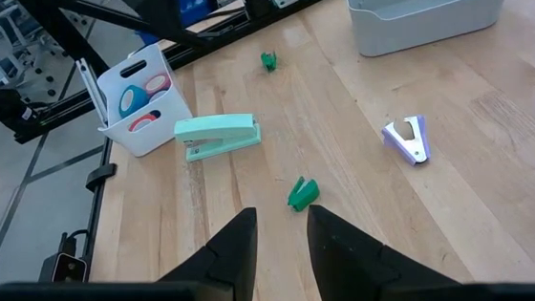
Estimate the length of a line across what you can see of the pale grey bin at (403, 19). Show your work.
Actual size ≈ 17.8 cm
Edges: (353, 23), (492, 23)
Apparent size = 492 − 353 = 139 px
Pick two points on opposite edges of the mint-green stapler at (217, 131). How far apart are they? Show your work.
Actual size ≈ 5.7 cm
Edges: (214, 115), (221, 153)
Apparent size = √((221 − 214)² + (153 − 115)²) = 39 px
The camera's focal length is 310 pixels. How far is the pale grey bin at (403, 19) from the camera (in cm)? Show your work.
Distance from the camera = focal length × actual size ÷ apparent size = 310 × 17.8 ÷ 139 = 39.7 cm
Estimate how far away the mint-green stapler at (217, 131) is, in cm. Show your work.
Distance from the camera = focal length × actual size ÷ apparent size = 310 × 5.7 ÷ 39 = 45.3 cm
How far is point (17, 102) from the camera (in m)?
0.686
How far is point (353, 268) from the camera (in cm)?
6.8
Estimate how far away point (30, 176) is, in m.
2.392
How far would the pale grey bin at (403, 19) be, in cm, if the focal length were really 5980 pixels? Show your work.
Distance from the camera = focal length × actual size ÷ apparent size = 5980 × 17.8 ÷ 139 = 765.8 cm
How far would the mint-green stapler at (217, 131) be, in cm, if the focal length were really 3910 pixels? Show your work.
Distance from the camera = focal length × actual size ÷ apparent size = 3910 × 5.7 ÷ 39 = 571.5 cm
